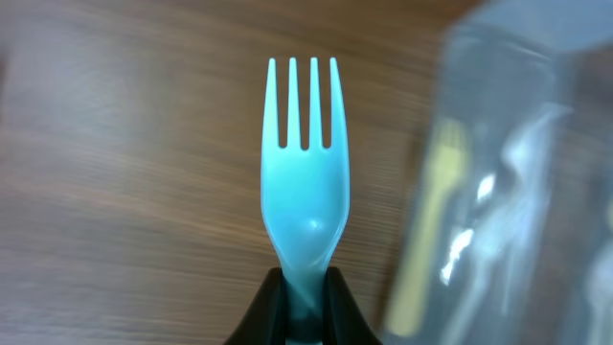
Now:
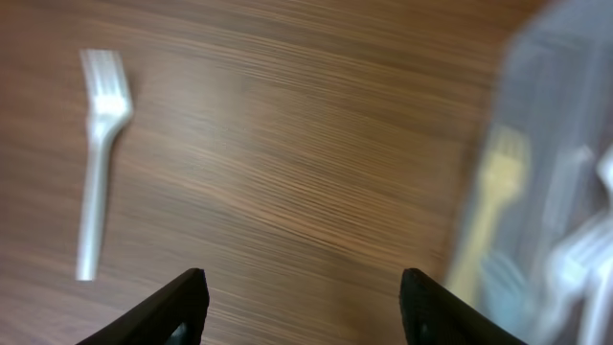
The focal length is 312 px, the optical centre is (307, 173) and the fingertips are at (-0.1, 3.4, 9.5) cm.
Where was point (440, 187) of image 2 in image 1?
[387, 178]
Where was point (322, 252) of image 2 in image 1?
[273, 259]
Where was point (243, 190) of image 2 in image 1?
[180, 200]
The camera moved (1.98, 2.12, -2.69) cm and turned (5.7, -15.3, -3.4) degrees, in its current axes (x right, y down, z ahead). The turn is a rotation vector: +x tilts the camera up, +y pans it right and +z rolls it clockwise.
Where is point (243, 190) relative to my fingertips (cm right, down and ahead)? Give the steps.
Same point in image 1: (180, 200)
Lens distortion: small
Corrected for the turn = (180, 200) rotated by (-5.7, 15.3, 3.4) degrees = (266, 224)
Parallax in y = 224 - 190 = 34 px
Pixels from centre = 224 - 173 = 51 px
Depth = (focal length * move down - pixels from centre * move ahead) / parallax = (312 * 2.12 - 51 * (-2.69)) / 34 = (661.44 - (-137.19)) / 34 = 798.63 / 34 = 23.5 cm
Right of the camera = (x - centre x) * depth / focal length = (243 - 307) * 23.5 / 312 = -4.8 cm
Down from the camera = (y - centre y) * depth / focal length = (190 - 173) * 23.5 / 312 = 1.3 cm
Offset = (right, down, depth) - fingertips = (-4.8, 1.3, 23.5) - (-0.1, 3.4, 9.5) = (-4.7, -2.1, 14.0) cm
Is that point where the fingertips would close? no
